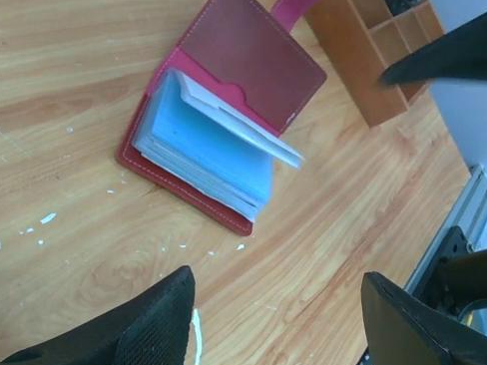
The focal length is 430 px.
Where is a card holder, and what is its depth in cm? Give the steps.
Position in the image: (237, 51)
Edges: (171, 52), (296, 113)
Size in pixels = sqrt((296 - 171)^2 + (113 - 52)^2) = 139 px
Real size ≈ 10.4 cm
Depth = focal length * real size / size in pixels = 430 * 10.4 / 139 = 32.2 cm
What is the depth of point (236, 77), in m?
0.31
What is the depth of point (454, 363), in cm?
7.4
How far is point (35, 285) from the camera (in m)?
0.21
